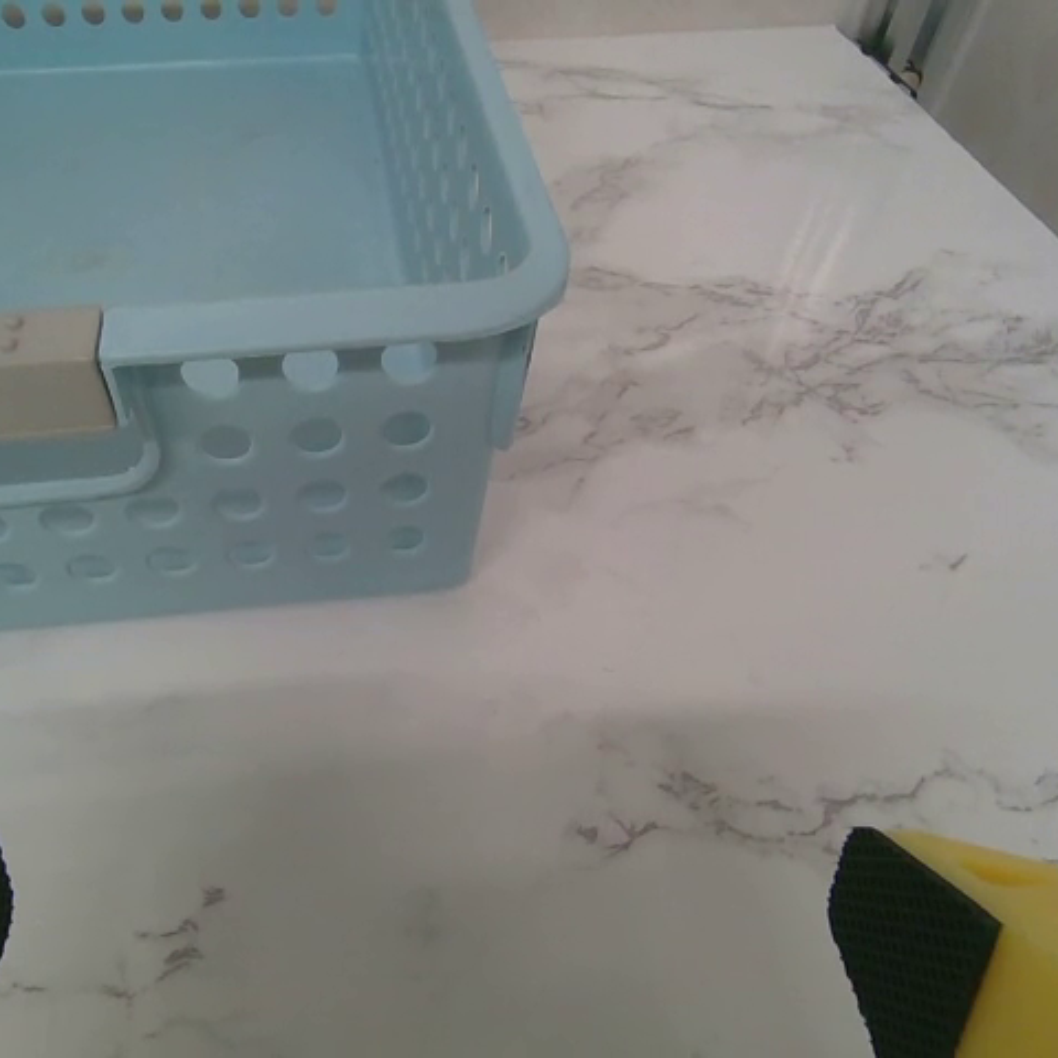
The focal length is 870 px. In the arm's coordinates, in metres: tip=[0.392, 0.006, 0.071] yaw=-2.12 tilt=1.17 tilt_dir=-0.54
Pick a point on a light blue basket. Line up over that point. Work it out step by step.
Light blue basket: at (292, 197)
Spot straight below the gripper: (421, 1005)
Gap right in the image ≈ -0.045 m
Gap up in the image ≈ 0.234 m
Image right, in the arm's axes = (cos(yaw), sin(yaw)) = (cos(-2.12), sin(-2.12)) = (-0.522, -0.853)
Image up, in the arm's axes = (-sin(yaw), cos(yaw)) = (0.853, -0.522)
Move = gap right × image right + gap up × image up = -0.045 × (-0.522, -0.853) + 0.234 × (0.853, -0.522) = (0.223, -0.084) m
Goal = tip + move = (0.392, 0.006) + (0.223, -0.084) = (0.615, -0.078) m
Distance to move = √(0.223² + (-0.084)²) = 0.238 m
Lined up before the move (within 0.02 m)? 0.238 ≥ 0.02, so no
